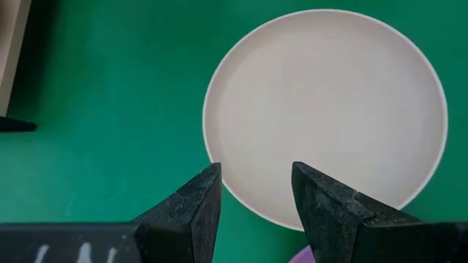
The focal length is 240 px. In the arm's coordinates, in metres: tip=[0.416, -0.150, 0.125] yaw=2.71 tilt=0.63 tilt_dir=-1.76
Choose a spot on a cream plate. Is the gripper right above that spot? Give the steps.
Cream plate: pixel (330, 109)
Where the gripper would land: (268, 185)
Gap right in the picture ~ 0.060 m
Gap up in the picture ~ 0.068 m
Picture right, in the arm's axes = (cos(yaw), sin(yaw)) = (cos(2.71), sin(2.71)) = (-0.908, 0.418)
Picture up, in the arm's axes = (-sin(yaw), cos(yaw)) = (-0.418, -0.908)
Move = gap right * picture right + gap up * picture up = 0.060 * (-0.908, 0.418) + 0.068 * (-0.418, -0.908) = (-0.083, -0.037) m
Target = tip + move = (0.416, -0.150) + (-0.083, -0.037) = (0.333, -0.187) m
Distance to move = sqrt((-0.083)**2 + (-0.037)**2) = 0.091 m
Lined up (within 0.02 m)? 0.091 >= 0.02, so no
